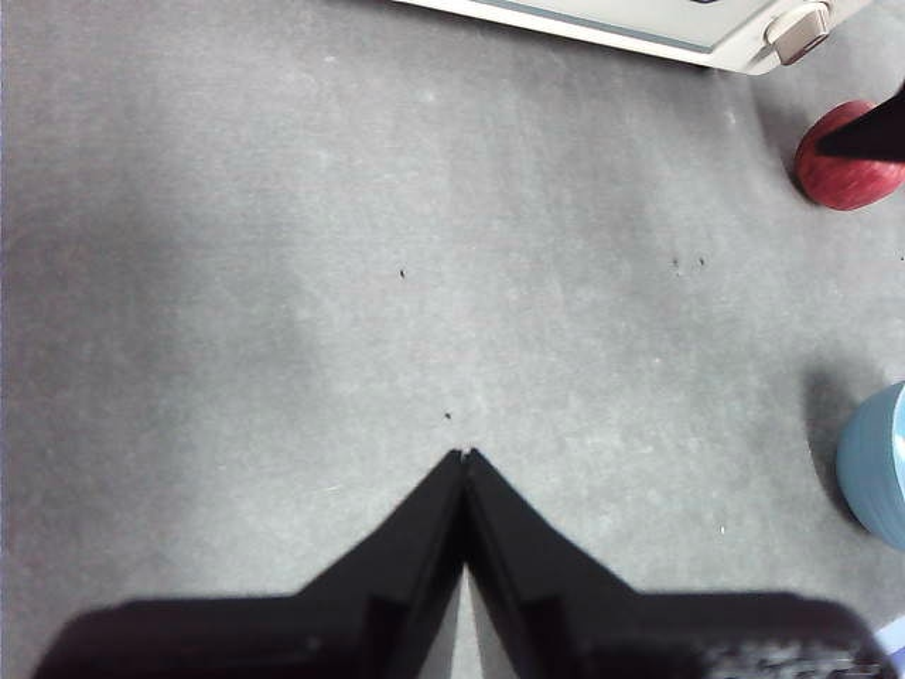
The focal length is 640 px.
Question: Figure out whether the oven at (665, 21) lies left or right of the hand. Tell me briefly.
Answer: It's right for the oven at (665, 21).

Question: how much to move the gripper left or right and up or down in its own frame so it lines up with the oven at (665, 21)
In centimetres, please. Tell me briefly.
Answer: Go 11.9 cm right and 11.5 cm up.

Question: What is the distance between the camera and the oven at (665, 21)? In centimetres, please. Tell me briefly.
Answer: Around 38.1 cm.

